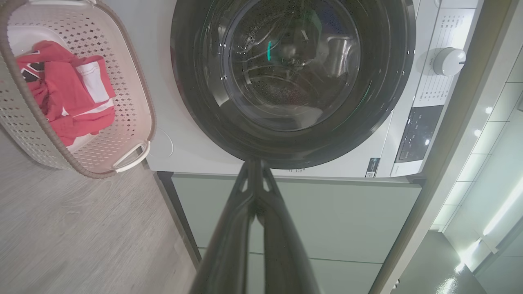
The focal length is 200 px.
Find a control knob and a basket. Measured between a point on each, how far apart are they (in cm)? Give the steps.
Control knob: at (449, 61), depth ≈ 39.9 cm
Basket: at (135, 94), depth ≈ 49.3 cm
Difference in the image plane ≈ 71.1 cm
Depth difference = 49.3 - 39.9 = 9.4 cm
Total distance = √(difference in the image plane² + depth difference²) = √(71.1² + 9.4²) = 71.7 cm
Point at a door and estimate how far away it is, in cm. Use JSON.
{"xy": [384, 82], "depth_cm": 41.5}
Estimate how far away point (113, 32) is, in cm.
41.2
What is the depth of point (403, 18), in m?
0.351
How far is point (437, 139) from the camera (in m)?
0.535
